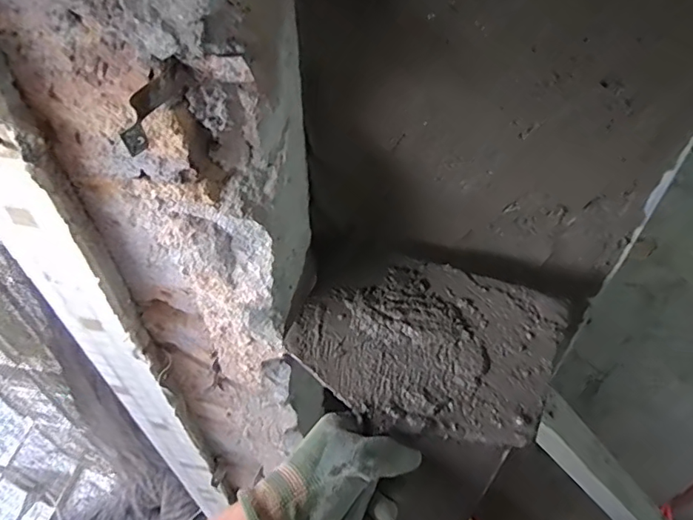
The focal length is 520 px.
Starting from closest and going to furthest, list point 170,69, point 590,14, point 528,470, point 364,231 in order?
point 170,69
point 590,14
point 364,231
point 528,470

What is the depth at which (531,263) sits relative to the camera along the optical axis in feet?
1.85

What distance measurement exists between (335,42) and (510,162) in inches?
7.56

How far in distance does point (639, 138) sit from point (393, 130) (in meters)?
0.21

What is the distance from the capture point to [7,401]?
3.060 ft

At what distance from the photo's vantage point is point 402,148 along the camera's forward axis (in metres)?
0.50

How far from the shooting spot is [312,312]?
1.742 ft

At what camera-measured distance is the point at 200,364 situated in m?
0.65

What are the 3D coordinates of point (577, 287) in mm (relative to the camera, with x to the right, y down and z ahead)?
(257, 31, 575)

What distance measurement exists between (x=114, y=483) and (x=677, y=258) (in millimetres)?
1437

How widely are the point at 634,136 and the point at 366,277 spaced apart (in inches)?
12.08

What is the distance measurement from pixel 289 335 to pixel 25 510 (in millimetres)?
1090

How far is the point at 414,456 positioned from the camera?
17.30 inches

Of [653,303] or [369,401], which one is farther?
[653,303]

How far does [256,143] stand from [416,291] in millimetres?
222

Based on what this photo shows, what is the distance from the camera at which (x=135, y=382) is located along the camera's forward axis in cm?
65.3

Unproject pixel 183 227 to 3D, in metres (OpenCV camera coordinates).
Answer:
(-0.136, -0.027, 0.428)

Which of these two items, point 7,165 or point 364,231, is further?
point 364,231

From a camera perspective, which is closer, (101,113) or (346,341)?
(101,113)

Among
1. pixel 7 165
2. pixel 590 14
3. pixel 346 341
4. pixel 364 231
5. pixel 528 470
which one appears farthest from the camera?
pixel 528 470

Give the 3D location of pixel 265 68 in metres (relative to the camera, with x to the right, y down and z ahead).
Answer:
(-0.057, -0.134, 0.362)

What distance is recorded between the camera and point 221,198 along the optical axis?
0.42 m

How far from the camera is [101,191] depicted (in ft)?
1.42
